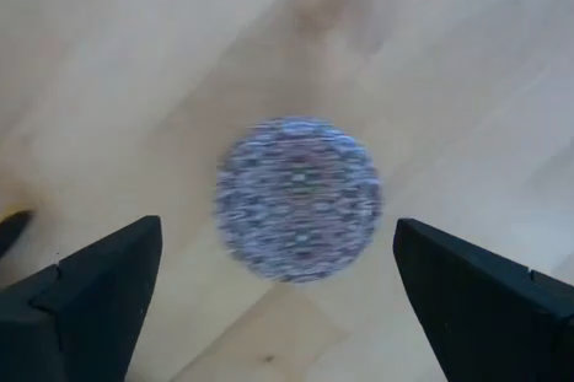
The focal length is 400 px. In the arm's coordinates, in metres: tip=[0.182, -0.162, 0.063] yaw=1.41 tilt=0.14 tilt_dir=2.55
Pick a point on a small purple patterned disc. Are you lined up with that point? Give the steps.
Small purple patterned disc: at (298, 178)
Going straight down, the gripper lands at: (261, 196)
Offset right in the image ≈ 0.013 m
Offset up in the image ≈ 0.006 m
Image right, in the arm's axes = (cos(yaw), sin(yaw)) = (cos(1.41), sin(1.41)) = (0.160, 0.987)
Image up, in the arm's axes = (-sin(yaw), cos(yaw)) = (-0.987, 0.160)
Move = offset right × image right + offset up × image up = 0.013 × (0.160, 0.987) + 0.006 × (-0.987, 0.160) = (-0.004, 0.014) m
Target = tip + move = (0.182, -0.162) + (-0.004, 0.014) = (0.178, -0.148) m
Length of the move = √((-0.004)² + 0.014²) = 0.015 m
Lined up (within 0.02 m)? 0.015 < 0.02, so yes
